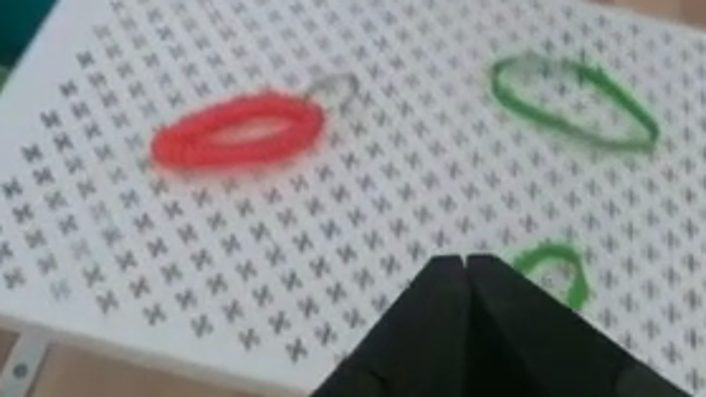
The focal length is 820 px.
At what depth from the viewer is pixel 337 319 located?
0.935 feet

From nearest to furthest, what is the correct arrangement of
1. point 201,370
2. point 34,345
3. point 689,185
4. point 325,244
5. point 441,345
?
point 441,345
point 201,370
point 325,244
point 689,185
point 34,345

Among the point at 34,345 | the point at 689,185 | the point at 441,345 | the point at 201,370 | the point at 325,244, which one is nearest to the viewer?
the point at 441,345

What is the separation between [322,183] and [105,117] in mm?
88

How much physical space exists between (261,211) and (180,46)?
0.285 feet

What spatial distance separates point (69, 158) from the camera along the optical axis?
30.8 cm

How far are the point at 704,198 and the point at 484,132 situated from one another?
94 millimetres

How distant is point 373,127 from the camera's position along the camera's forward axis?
1.082ft

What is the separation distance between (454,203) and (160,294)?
0.11 metres

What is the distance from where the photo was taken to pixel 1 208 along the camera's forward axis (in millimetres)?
293

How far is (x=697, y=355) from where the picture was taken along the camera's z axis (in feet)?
0.95

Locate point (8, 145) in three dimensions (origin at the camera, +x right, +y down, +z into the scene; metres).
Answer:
(-0.126, -0.020, 0.307)

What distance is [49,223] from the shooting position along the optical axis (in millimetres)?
293

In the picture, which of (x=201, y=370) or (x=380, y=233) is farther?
(x=380, y=233)

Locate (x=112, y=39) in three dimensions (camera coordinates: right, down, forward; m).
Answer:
(-0.099, -0.066, 0.340)

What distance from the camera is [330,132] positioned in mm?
327

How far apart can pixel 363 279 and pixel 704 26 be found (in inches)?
16.53

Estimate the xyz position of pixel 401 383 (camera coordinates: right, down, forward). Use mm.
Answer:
(4, 16, 70)

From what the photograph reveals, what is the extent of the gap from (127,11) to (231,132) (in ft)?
0.27

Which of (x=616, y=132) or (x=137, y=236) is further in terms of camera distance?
(x=616, y=132)

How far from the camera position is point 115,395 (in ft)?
1.31

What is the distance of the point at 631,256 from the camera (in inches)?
12.19

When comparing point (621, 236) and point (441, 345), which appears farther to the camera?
point (621, 236)
